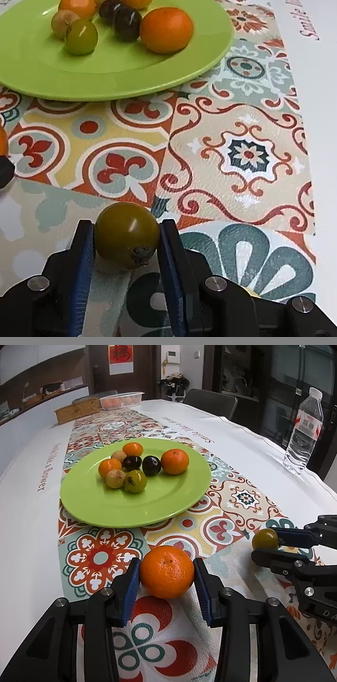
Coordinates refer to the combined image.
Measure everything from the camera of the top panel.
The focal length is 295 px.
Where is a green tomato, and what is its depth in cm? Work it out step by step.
Position in the image: (126, 235)
Endpoints: (112, 263), (140, 206)
Size in pixels = √((140 - 112)² + (263 - 206)²) = 64 px
Actual size ≈ 2.5 cm
Depth = focal length × actual size / size in pixels = 295 × 2.5 / 64 = 11.5 cm
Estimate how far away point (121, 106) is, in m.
0.194
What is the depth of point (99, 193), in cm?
15.4
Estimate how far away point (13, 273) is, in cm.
12.7
